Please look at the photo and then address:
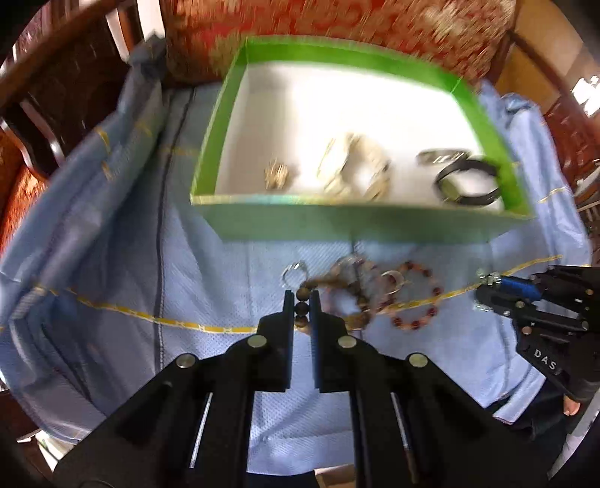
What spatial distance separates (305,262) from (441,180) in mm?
152

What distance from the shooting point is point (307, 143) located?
0.190m

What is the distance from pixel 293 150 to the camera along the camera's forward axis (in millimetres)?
186

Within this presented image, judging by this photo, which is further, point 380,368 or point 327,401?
point 327,401

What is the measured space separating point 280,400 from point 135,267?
0.465 feet

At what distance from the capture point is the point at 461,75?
0.176 meters

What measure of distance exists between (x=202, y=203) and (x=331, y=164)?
0.330 feet

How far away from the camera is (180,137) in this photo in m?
0.185

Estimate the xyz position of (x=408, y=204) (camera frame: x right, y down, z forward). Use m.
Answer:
(0.055, -0.018, 0.107)

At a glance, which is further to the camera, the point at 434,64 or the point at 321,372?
the point at 434,64

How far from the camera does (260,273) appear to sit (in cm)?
15.6

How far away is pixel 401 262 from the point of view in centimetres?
16.5

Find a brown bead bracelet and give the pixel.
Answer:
(302, 308)

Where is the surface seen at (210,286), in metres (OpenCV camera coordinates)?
(-0.062, 0.033, 0.149)

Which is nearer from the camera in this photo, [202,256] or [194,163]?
[202,256]

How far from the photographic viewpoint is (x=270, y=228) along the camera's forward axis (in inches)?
5.40

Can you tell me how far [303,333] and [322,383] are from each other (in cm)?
8.1

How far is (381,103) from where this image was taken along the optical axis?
0.727ft
